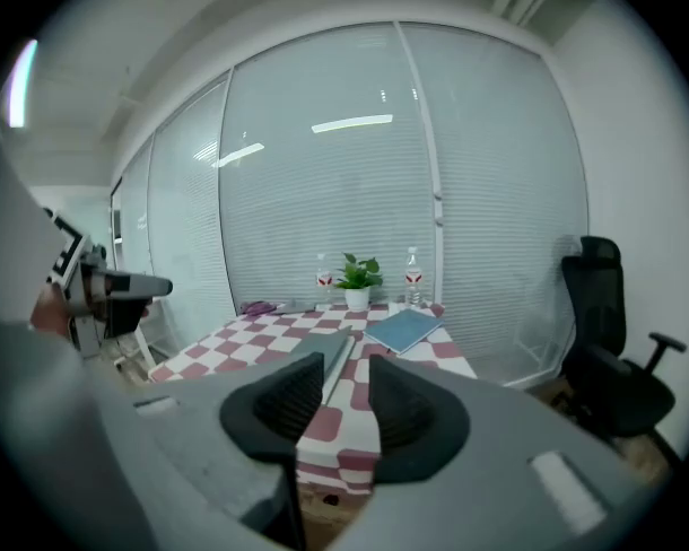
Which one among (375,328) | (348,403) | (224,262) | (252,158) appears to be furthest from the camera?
(224,262)

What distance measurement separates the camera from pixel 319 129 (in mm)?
624

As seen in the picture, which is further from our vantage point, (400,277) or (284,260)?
(284,260)

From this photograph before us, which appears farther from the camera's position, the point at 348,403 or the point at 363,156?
the point at 363,156

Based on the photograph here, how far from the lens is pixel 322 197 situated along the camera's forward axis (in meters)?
0.694

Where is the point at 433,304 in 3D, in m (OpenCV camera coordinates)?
(0.370, 0.122, 0.662)

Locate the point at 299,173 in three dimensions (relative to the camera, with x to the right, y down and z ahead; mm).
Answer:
(-203, -462, 687)

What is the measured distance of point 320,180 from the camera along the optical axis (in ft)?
2.227

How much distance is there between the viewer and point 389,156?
1.987 feet

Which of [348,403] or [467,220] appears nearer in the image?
[348,403]

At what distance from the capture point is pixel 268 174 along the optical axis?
0.713m

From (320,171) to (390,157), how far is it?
1.001 feet

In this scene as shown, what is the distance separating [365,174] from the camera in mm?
641

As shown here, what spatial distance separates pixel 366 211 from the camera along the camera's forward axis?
2.216ft

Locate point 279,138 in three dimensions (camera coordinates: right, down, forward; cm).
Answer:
(-31.9, -66.7, 66.3)

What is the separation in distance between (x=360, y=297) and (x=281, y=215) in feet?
1.714

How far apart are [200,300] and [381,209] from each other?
1.271m

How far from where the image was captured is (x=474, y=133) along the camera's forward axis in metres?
0.503

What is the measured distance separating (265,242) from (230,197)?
346 mm

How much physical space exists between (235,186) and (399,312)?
99.9 centimetres

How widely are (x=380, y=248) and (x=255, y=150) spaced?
802 millimetres

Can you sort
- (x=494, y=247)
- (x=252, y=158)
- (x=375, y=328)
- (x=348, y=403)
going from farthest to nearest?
(x=252, y=158) → (x=494, y=247) → (x=375, y=328) → (x=348, y=403)

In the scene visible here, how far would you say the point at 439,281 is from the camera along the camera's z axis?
26.32 inches
